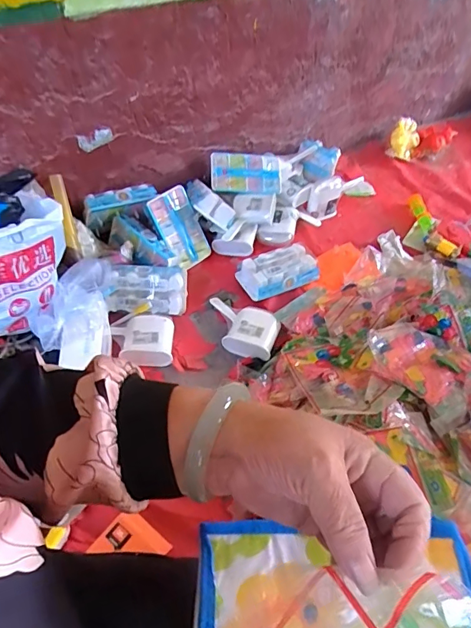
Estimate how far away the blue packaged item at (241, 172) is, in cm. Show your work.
Edge pixels: (210, 172), (281, 175)
Real size ≈ 18.2 cm
Size in the image = √((281 - 210)² + (175 - 172)²) = 71 px
Focal length ≈ 460 px
Depth = focal length × real size / size in the image = 460 × 18.2 / 71 = 117.9 cm
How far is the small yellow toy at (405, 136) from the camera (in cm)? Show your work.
Edge pixels: (413, 119), (392, 158)
Real size ≈ 14.4 cm
Size in the image = √((413 - 392)² + (158 - 119)²) = 44 px
Depth = focal length × real size / size in the image = 460 × 14.4 / 44 = 150.5 cm
